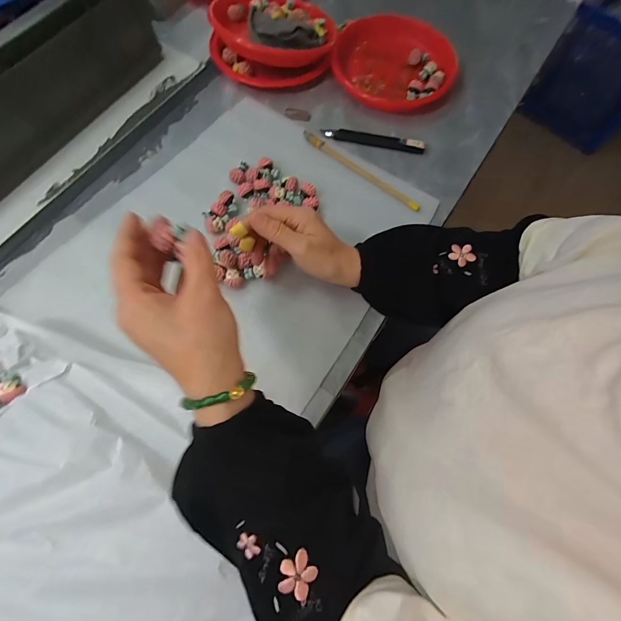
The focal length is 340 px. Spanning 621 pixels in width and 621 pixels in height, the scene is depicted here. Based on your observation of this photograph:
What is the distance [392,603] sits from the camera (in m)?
0.20

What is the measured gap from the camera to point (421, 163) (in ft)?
1.48

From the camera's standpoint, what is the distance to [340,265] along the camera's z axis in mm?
328

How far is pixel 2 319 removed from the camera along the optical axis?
1.041ft

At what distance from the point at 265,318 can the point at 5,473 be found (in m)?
0.26

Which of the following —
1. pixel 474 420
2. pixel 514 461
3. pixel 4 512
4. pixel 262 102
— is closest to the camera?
pixel 514 461

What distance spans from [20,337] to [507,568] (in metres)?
0.41

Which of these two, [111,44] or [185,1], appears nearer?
[111,44]

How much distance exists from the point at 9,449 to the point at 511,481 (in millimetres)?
388

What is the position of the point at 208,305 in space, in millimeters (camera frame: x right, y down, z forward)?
(-61, -3, 204)

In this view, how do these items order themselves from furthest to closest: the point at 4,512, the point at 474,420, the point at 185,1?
the point at 185,1 > the point at 4,512 > the point at 474,420

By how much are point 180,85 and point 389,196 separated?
340mm

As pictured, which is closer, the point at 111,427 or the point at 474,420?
the point at 474,420

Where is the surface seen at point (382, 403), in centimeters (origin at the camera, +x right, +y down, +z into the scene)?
(7.8, 10.1, 37.0)

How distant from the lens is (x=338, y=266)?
0.33 metres

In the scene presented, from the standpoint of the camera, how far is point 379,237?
368mm

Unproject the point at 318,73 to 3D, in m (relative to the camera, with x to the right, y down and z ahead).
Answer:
(0.010, -0.325, 0.455)

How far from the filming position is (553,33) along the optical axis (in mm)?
713

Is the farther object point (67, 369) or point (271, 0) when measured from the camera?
point (271, 0)

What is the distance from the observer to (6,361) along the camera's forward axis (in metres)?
0.32

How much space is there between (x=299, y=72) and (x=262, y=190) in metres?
0.19

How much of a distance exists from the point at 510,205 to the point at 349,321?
1.62 meters

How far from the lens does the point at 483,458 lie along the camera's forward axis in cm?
20.3
